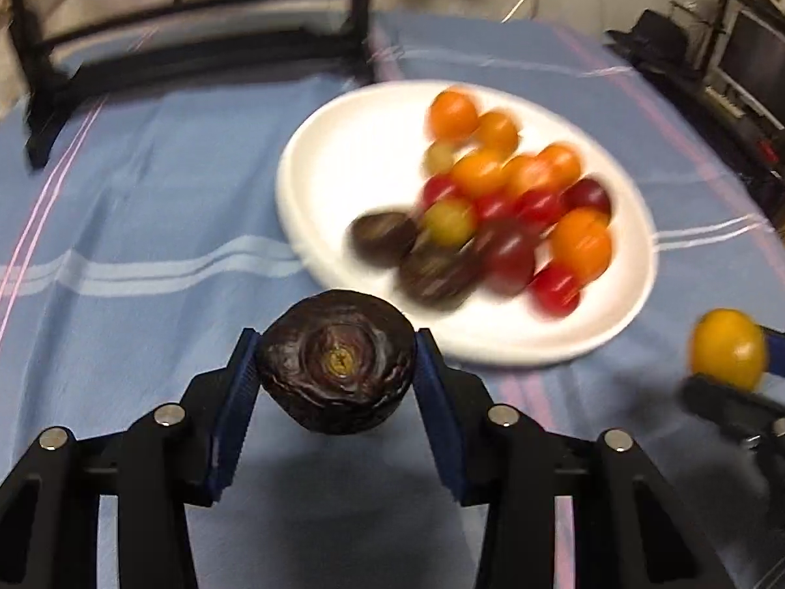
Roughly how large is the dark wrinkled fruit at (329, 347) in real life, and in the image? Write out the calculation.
Actual span ≈ 4.2 cm
Edge pixels: (291, 307), (392, 413)
Apparent span = √((392 − 291)² + (413 − 307)²) = 146 px
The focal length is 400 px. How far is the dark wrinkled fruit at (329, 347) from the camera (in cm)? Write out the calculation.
Distance = focal length × actual span ÷ apparent span = 400 × 4.2 ÷ 146 = 11.5 cm
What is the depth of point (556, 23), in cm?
57.6
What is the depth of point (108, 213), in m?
0.258
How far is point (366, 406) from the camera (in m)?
0.101
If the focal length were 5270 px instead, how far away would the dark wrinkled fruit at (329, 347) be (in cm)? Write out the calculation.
Distance = focal length × actual span ÷ apparent span = 5270 × 4.2 ÷ 146 = 151.6 cm
